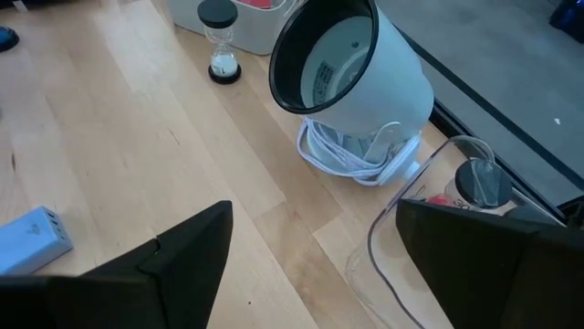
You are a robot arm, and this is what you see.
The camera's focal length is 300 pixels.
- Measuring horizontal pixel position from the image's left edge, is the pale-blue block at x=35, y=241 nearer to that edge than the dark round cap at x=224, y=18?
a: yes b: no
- a
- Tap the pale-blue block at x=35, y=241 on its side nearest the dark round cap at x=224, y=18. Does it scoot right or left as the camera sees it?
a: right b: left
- b
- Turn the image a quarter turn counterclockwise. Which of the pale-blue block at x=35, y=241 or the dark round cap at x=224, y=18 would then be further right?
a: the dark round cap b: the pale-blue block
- b
